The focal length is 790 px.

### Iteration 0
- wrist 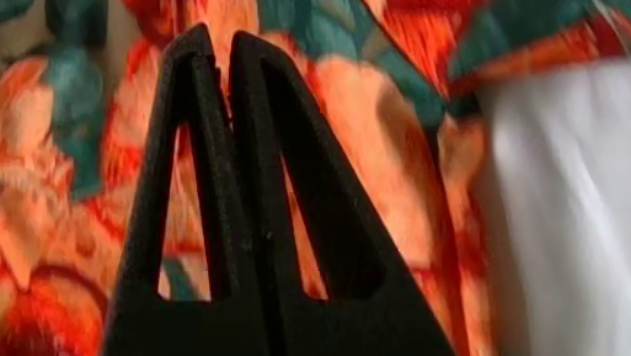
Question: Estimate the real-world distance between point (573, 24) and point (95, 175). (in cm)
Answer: Approximately 17.1 centimeters


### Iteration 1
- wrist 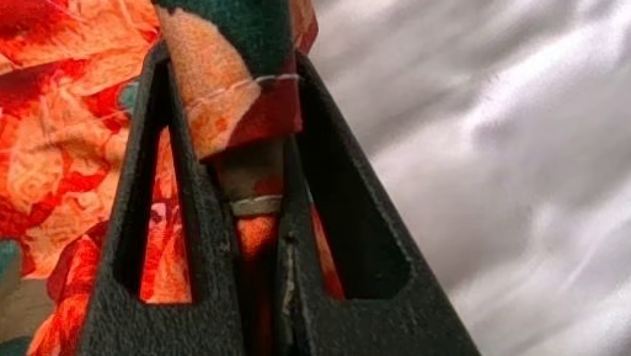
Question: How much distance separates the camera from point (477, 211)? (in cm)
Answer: Approximately 34.1 centimeters

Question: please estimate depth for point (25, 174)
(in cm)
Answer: Approximately 20.3 centimeters


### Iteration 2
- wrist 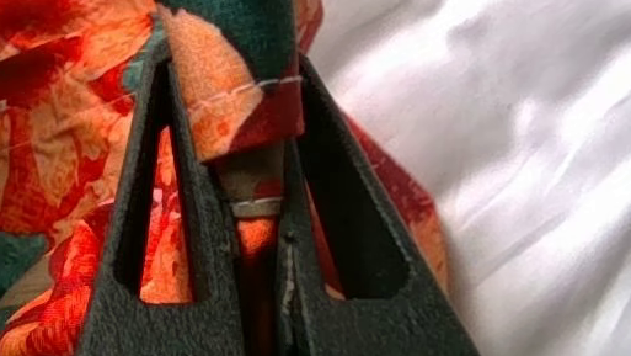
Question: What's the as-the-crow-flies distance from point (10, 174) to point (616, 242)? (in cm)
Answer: Approximately 21.9 centimeters

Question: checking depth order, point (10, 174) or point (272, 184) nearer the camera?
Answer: Point (272, 184)

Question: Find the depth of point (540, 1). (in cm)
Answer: Approximately 32.5 centimeters

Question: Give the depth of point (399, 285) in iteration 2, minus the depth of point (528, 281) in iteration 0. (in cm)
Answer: -19.0 centimeters

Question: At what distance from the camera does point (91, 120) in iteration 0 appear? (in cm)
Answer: Approximately 29.0 centimeters

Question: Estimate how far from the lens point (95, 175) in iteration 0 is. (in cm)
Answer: Approximately 29.4 centimeters

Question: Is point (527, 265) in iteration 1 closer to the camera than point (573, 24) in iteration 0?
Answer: No

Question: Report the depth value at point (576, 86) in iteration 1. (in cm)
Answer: Approximately 34.2 centimeters

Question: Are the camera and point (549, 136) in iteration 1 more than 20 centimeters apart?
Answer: Yes

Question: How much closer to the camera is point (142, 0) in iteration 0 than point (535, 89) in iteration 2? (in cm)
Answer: 4.4 centimeters

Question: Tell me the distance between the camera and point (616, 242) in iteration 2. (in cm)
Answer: Approximately 31.5 centimeters

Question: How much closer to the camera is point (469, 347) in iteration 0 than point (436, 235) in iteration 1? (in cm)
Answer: 6.4 centimeters

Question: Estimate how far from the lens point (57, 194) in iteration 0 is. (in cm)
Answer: Approximately 29.8 centimeters

